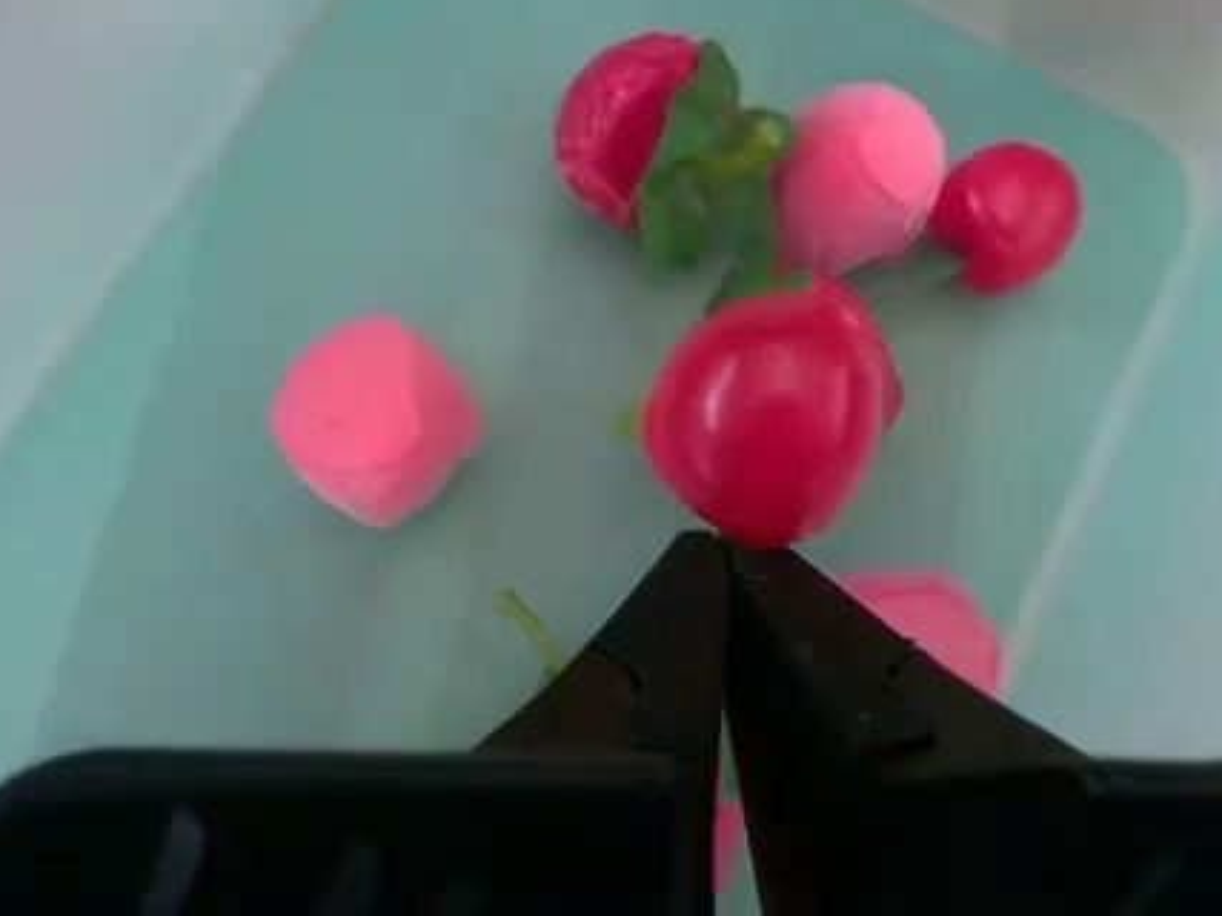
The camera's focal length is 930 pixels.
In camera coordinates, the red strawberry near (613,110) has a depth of 5.8 inches.
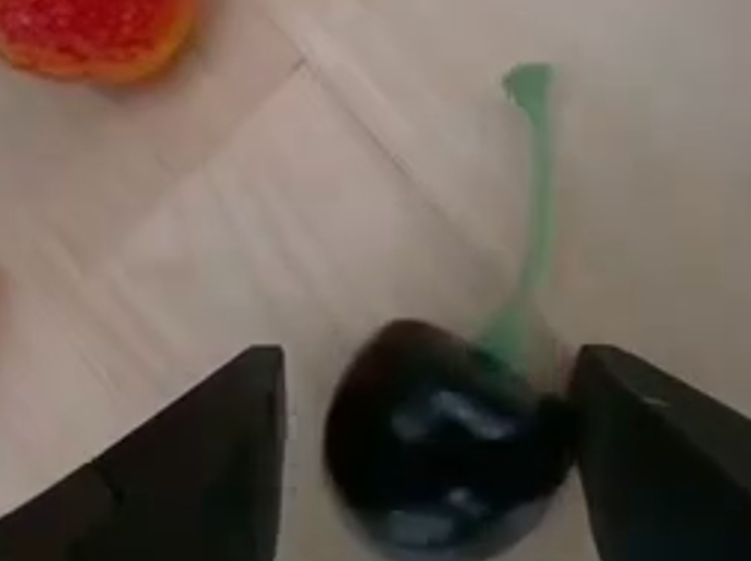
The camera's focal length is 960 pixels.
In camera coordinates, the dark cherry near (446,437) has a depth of 3.7 inches.
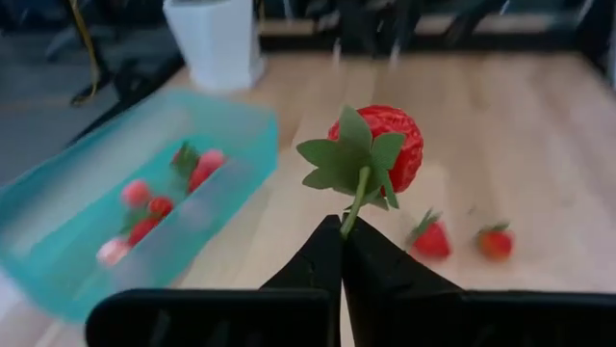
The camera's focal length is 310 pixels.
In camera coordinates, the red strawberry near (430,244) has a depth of 10.5 inches.
